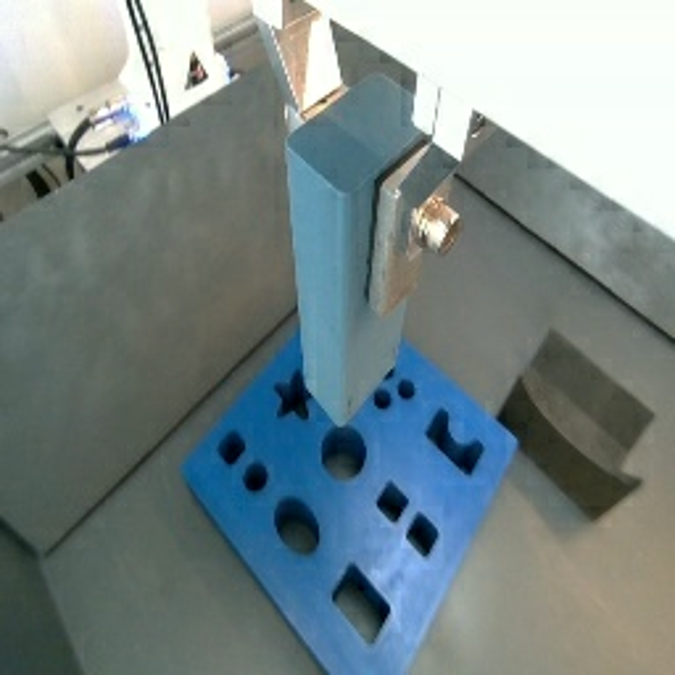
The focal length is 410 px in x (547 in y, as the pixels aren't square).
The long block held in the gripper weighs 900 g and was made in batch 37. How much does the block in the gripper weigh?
900 g
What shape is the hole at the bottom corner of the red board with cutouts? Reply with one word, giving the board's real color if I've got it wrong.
Blue
Camera-to-olive-brown curved holder @ (x=581, y=425) range?
About 446 mm.
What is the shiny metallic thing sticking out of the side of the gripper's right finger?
It looks like a metal bolt or screw.
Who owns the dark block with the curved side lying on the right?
Can't tell from the photo.
